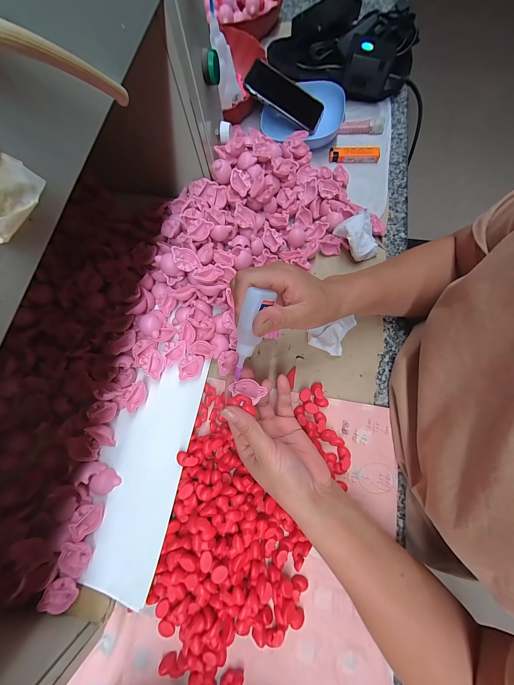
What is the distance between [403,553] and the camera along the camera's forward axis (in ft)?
0.771

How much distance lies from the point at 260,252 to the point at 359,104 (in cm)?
36.4

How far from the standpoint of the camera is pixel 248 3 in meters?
0.509

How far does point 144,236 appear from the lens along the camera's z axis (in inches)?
14.20

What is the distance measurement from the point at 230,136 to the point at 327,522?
49.3cm

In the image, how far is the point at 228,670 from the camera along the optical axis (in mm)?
245

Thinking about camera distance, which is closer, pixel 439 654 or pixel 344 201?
pixel 439 654

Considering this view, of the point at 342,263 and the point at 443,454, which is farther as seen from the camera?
the point at 342,263

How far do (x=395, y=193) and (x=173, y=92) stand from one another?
343 millimetres

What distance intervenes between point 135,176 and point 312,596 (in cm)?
60.8

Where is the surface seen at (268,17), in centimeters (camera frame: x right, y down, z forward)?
(2.3, -66.1, 49.2)

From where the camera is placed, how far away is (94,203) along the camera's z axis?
38.3 centimetres

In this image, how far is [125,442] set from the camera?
0.299 meters

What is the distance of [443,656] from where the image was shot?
0.196 m

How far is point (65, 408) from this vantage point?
29.5 centimetres

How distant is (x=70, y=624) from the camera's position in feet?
0.794

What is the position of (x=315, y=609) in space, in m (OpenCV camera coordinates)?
(0.062, 0.283, 0.257)

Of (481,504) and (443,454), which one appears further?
(443,454)

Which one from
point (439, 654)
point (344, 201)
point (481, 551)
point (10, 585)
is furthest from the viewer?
point (344, 201)

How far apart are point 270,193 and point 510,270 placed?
285mm

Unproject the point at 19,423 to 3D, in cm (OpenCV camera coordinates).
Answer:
(-29.4, 10.1, 30.0)

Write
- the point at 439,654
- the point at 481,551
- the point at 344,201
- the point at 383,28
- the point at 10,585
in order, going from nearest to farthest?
the point at 481,551 → the point at 439,654 → the point at 10,585 → the point at 344,201 → the point at 383,28

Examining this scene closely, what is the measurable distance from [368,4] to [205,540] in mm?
1047
